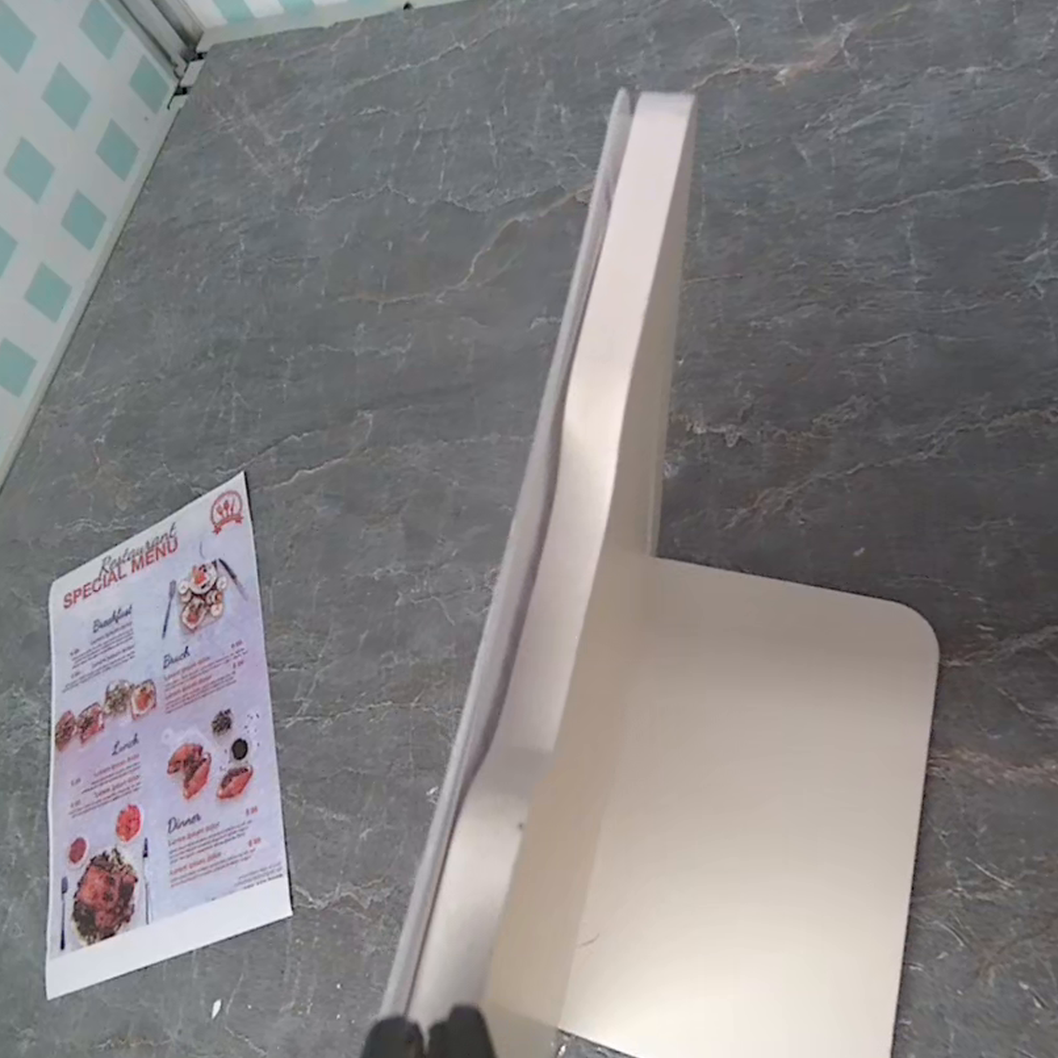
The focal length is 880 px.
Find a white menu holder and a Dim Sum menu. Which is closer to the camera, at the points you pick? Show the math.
White menu holder: pixel (660, 891), depth ~ 29.7 cm
Dim Sum menu: pixel (170, 836), depth ~ 40.6 cm
Depths: 29.7 < 40.6
Closer: white menu holder
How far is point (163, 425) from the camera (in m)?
0.511
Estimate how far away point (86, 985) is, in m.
0.402
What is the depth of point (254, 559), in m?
0.441
